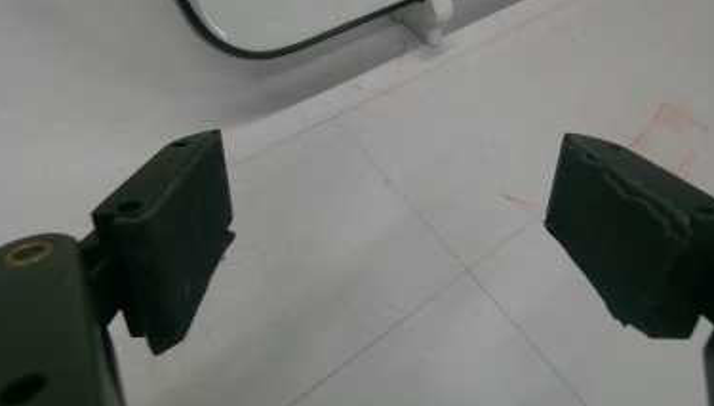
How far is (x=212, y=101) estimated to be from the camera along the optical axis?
0.20 m

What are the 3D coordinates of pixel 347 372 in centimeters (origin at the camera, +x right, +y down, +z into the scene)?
(-0.3, 5.7, 14.1)

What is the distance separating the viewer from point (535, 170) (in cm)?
18.8

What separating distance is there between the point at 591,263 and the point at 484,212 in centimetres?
8.9

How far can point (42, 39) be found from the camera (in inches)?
8.26

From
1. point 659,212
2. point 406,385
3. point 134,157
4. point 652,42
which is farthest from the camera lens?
point 652,42

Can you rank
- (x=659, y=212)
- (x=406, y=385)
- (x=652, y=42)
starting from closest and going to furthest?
(x=659, y=212)
(x=406, y=385)
(x=652, y=42)

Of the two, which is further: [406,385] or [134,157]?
[134,157]

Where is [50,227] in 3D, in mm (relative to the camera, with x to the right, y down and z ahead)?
(-117, 9, 159)

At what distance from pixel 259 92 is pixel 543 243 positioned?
146 mm

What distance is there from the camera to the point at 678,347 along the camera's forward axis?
0.15 m

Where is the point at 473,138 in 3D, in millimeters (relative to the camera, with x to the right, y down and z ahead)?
(55, -31, 195)

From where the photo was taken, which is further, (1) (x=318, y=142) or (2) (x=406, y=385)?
(1) (x=318, y=142)

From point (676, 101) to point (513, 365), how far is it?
17.8 cm

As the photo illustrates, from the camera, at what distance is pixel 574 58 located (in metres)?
0.23

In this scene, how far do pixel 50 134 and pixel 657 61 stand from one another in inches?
12.47

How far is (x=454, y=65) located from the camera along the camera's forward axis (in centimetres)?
21.9

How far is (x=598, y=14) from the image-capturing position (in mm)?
251

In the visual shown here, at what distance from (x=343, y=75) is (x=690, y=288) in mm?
173

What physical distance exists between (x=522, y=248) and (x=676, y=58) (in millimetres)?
173

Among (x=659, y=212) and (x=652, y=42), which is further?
(x=652, y=42)

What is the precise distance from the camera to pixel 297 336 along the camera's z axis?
14.6cm

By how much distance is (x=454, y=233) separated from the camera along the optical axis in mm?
170
